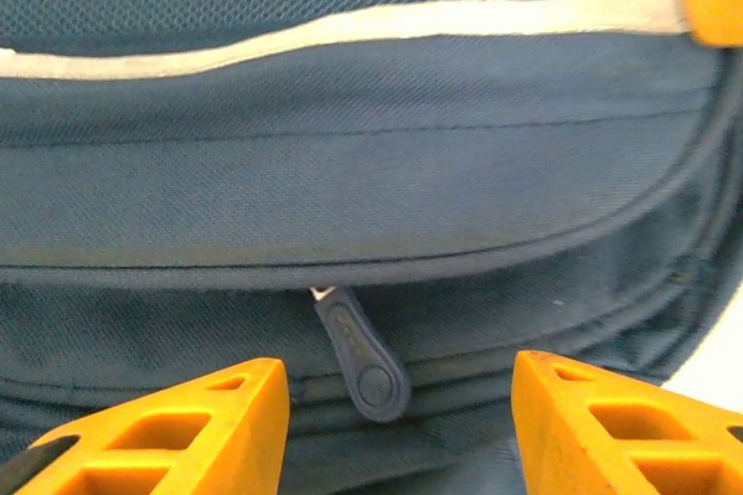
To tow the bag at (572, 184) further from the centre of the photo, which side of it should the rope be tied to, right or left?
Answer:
Right.
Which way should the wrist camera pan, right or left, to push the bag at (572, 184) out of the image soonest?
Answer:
Left.
